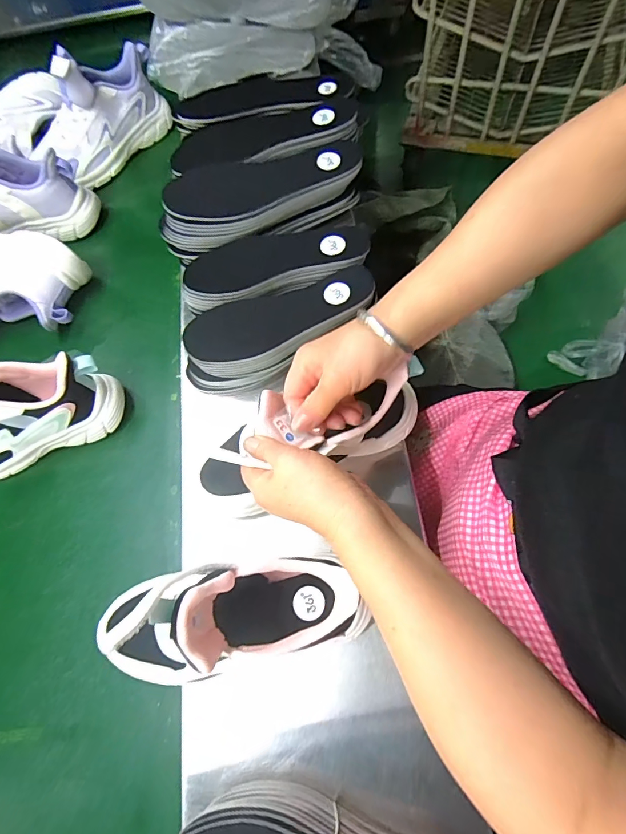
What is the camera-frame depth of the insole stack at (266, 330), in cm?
44.8
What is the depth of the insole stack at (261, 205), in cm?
50.6
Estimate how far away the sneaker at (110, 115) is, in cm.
61.8
